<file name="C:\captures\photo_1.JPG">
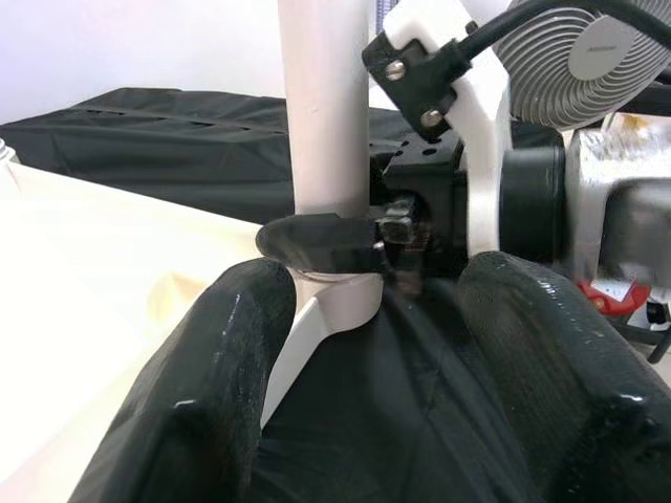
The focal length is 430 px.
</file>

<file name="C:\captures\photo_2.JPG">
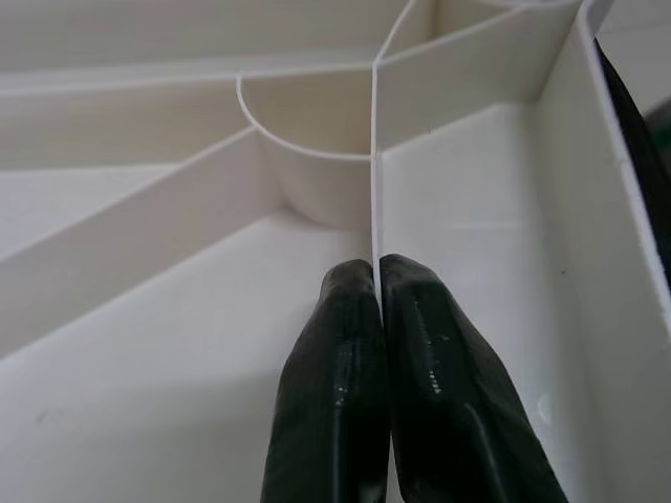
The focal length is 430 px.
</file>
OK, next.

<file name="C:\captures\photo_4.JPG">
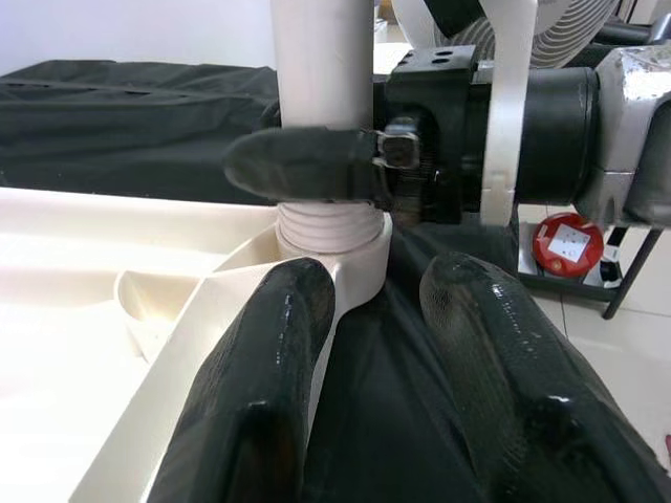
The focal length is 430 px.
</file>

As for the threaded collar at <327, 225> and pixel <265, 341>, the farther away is the threaded collar at <327, 225>.
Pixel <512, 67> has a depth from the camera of 11.8 centimetres.
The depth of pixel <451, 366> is 8.1 centimetres.
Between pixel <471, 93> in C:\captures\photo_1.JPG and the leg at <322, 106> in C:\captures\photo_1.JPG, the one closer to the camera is pixel <471, 93> in C:\captures\photo_1.JPG.
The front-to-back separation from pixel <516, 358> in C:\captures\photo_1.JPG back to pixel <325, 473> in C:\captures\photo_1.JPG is 11.3 centimetres.
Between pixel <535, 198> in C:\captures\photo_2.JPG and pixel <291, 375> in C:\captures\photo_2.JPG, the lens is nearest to pixel <291, 375> in C:\captures\photo_2.JPG.
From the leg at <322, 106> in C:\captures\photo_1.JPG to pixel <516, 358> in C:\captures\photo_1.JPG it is 14.2 centimetres.
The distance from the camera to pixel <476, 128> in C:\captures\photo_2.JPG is 14.0 centimetres.
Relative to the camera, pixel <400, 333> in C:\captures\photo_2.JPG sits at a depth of 6.7 centimetres.
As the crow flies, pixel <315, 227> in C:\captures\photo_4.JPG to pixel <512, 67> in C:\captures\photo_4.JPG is 9.5 centimetres.
